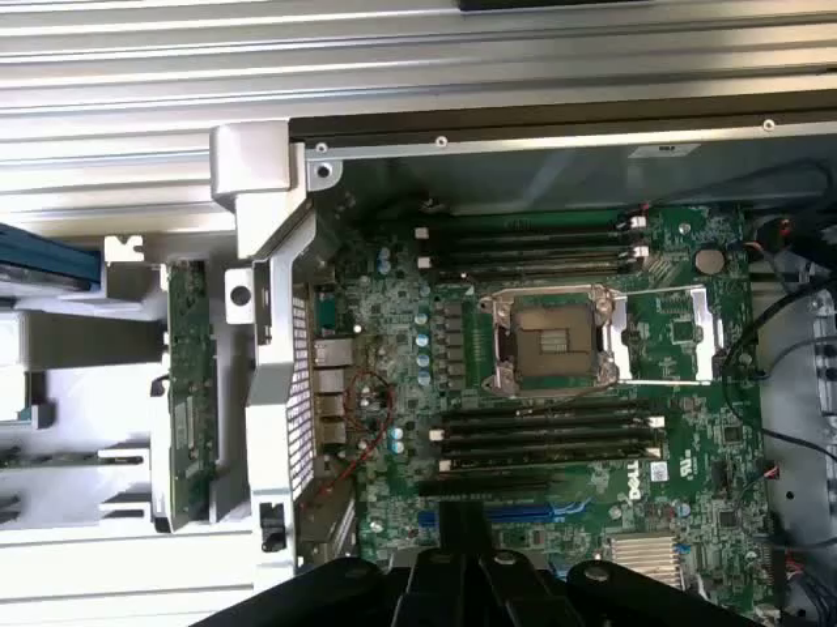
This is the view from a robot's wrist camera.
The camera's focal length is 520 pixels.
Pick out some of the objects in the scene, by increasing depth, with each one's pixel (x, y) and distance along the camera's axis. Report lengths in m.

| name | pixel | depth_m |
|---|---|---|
| gray metal block | [29, 340] | 0.236 |
| blue plastic part | [21, 248] | 0.275 |
| black cable | [821, 166] | 0.275 |
| green circuit board | [192, 392] | 0.321 |
| silver heat sink | [653, 555] | 0.347 |
| blue plastic part | [527, 514] | 0.350 |
| green circuit board | [689, 495] | 0.354 |

